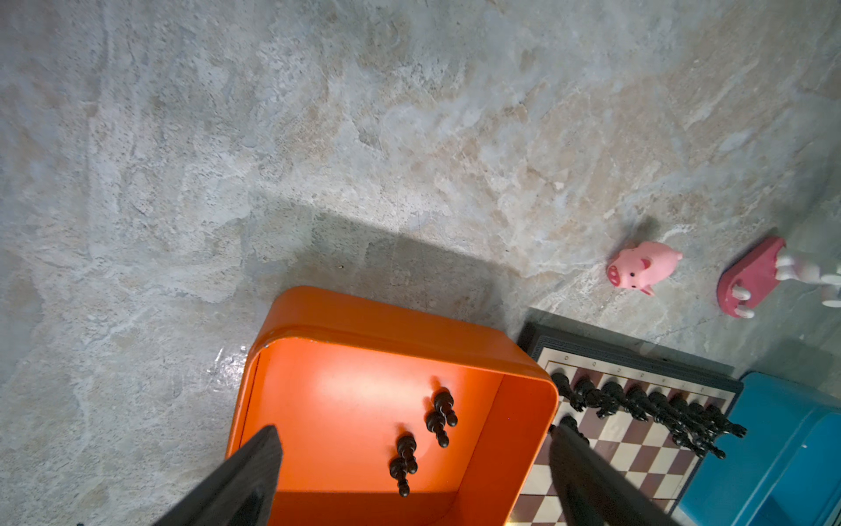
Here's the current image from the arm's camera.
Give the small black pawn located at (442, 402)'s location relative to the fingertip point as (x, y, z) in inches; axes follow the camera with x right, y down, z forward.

(0.8, 1.7, 5.2)

